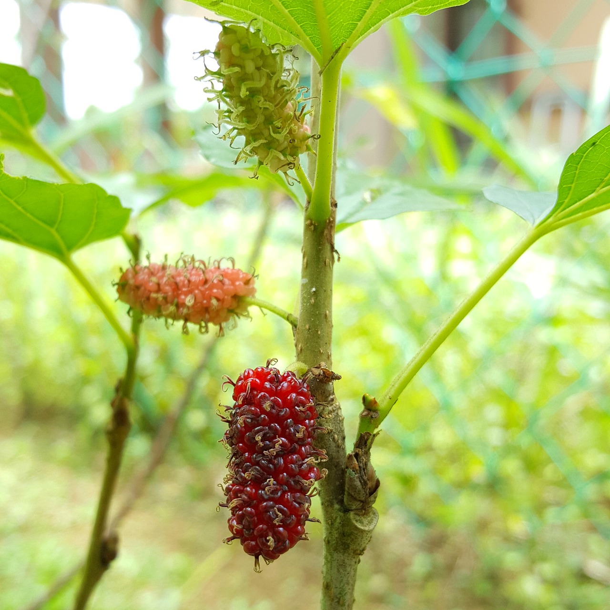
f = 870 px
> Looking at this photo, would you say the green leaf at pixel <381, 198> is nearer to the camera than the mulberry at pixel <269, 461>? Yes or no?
No.
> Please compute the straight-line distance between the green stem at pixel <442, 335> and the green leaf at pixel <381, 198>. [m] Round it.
0.04
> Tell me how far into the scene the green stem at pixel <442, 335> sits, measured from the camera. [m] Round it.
0.13
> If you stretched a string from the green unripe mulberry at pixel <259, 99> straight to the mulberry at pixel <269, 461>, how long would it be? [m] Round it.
0.05
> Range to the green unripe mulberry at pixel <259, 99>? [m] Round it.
0.11
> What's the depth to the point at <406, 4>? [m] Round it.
0.12
